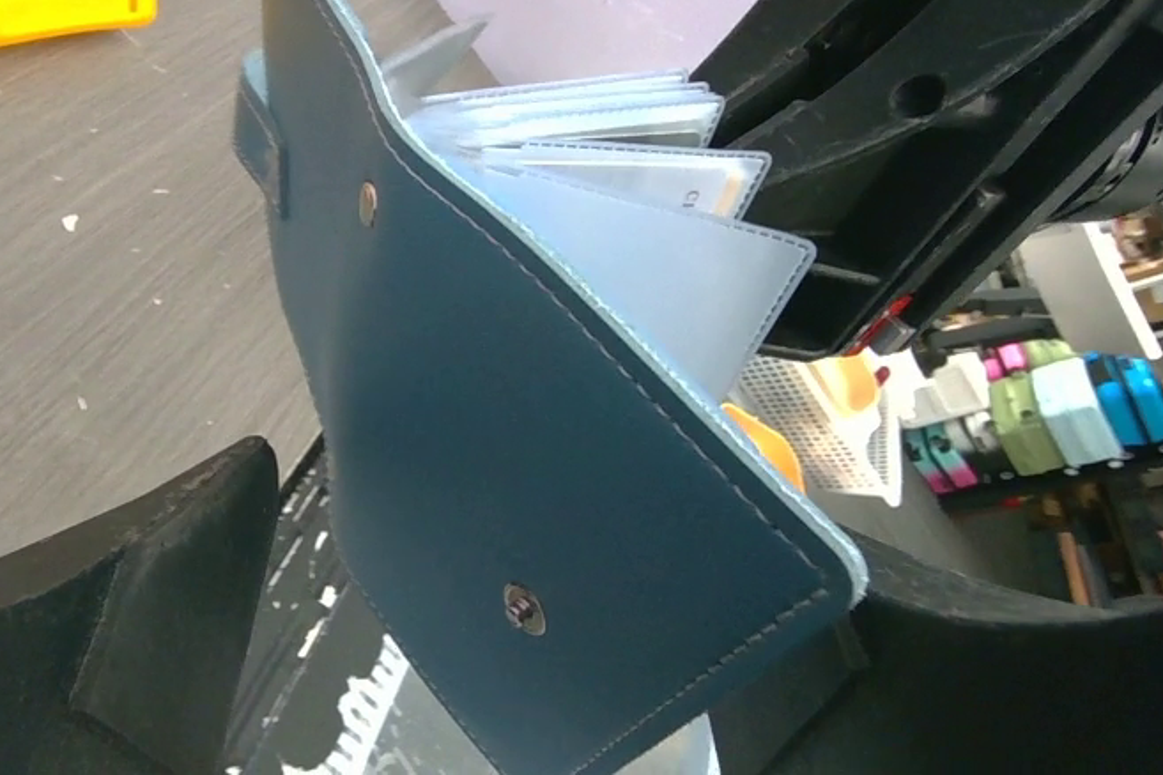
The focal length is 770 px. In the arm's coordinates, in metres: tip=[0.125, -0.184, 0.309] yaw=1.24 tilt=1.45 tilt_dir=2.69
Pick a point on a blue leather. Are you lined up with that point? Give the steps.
Blue leather: at (687, 584)
Spot straight below the gripper: (1, 638)
Error right in the picture: about -0.023 m (measured in the arm's xy plane; from this camera angle, the point appears right of the landing spot)
Error up in the picture: about -0.041 m (measured in the arm's xy plane; from this camera angle, the point appears above the landing spot)
Picture right, in the arm's axes = (cos(yaw), sin(yaw)) = (cos(1.24), sin(1.24)) = (0.325, 0.946)
Picture up, in the arm's axes = (-sin(yaw), cos(yaw)) = (-0.946, 0.325)
Move = error right * picture right + error up * picture up = -0.023 * (0.325, 0.946) + (-0.041) * (-0.946, 0.325) = (0.031, -0.035) m
Goal = tip + move = (0.125, -0.184) + (0.031, -0.035) = (0.156, -0.219) m
Distance to move = sqrt(0.031^2 + (-0.035)^2) = 0.047 m
Lined up (within 0.02 m)? 0.047 >= 0.02, so no
